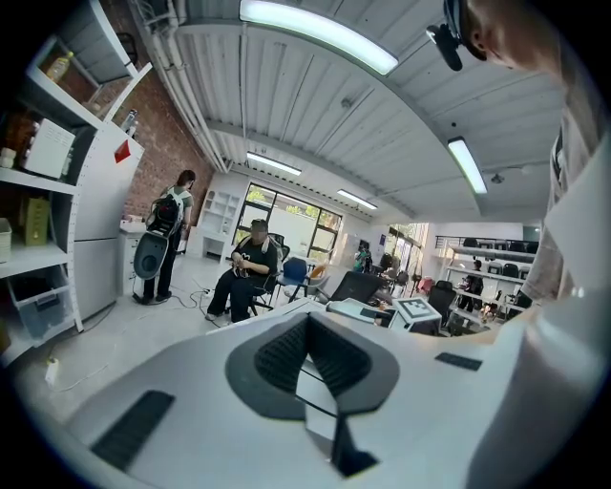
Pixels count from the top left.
### how far away is pixel [250, 154] from pixel [233, 178]
A) 2.47 metres B) 1.58 metres C) 1.01 metres D) 3.85 metres
B

### Which object has the greater depth, pixel [250, 154] or pixel [196, 243]?
A) pixel [196, 243] B) pixel [250, 154]
A

### Tell me how far into the scene pixel [359, 284] sits, measured from the camera.
A) 0.69 metres B) 1.31 metres C) 2.49 metres D) 4.71 metres
B

